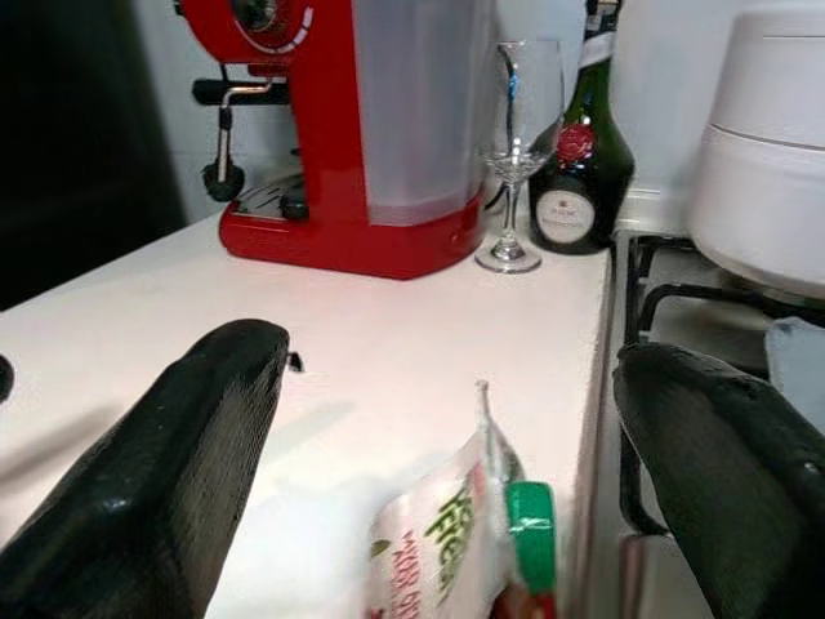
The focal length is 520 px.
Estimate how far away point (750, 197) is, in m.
0.340
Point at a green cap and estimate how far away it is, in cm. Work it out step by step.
Position in the image: (531, 515)
Endpoints: (527, 482), (540, 593)
Apparent span = sqrt((540 - 527)^2 + (593 - 482)^2) = 112 px
True span ≈ 2.7 cm
Depth = focal length * true span / apparent span = 520 * 2.7 / 112 = 12.5 cm
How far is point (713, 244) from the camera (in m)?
0.373
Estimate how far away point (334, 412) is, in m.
0.315
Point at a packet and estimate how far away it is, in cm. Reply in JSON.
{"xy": [442, 548], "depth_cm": 15.6}
